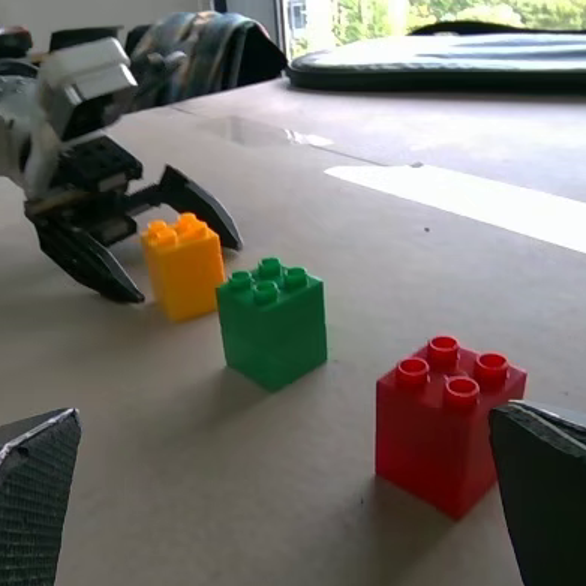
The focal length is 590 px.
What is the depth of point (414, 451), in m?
0.17
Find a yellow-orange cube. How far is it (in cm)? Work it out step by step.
Pixel: (183, 266)
Endpoints: (175, 221), (199, 317)
Apparent size = sqrt((199 - 175)^2 + (317 - 221)^2) = 99 px
Actual size ≈ 4.7 cm
Depth = focal length * actual size / apparent size = 590 * 4.7 / 99 = 28.0 cm
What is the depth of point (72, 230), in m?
0.32
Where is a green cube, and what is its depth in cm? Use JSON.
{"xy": [273, 319], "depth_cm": 21.6}
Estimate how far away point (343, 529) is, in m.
0.17
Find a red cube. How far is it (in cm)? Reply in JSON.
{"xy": [451, 421], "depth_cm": 15.5}
